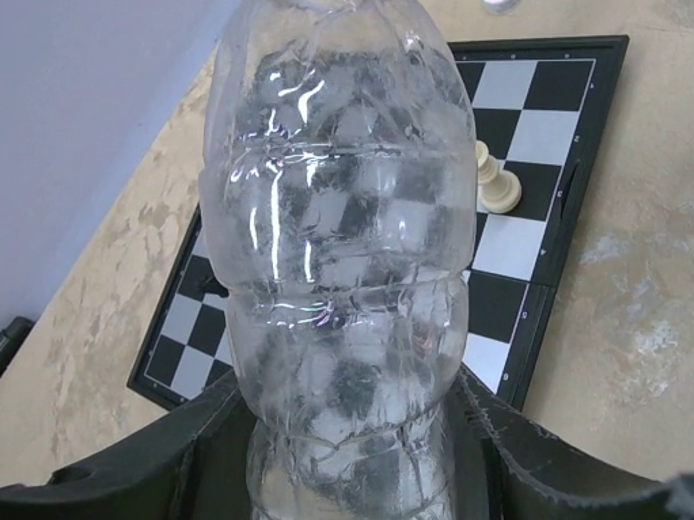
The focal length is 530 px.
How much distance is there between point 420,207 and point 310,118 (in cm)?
2.4

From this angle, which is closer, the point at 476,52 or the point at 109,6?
the point at 476,52

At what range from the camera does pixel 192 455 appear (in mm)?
82

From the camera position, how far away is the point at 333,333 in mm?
90

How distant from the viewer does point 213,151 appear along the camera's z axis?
10.1 centimetres

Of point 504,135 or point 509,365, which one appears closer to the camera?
point 509,365

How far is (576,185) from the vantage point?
0.954 feet

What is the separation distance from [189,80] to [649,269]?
50.3cm

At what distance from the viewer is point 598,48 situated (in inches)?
12.18

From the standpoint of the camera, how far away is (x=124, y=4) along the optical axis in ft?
1.777

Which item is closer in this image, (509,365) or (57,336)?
(509,365)

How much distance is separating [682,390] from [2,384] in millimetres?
647

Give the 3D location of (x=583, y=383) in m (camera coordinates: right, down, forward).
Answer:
(0.127, 0.067, 0.274)

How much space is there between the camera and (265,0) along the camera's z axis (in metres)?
0.100

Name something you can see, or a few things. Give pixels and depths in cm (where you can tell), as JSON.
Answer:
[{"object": "pale pawn", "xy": [493, 181], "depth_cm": 28.8}, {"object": "clear bottle", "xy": [337, 260]}]

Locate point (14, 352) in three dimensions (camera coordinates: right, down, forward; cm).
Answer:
(-36.9, 10.3, 60.9)

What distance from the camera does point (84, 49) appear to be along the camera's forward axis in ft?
1.770

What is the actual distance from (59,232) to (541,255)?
20.94 inches
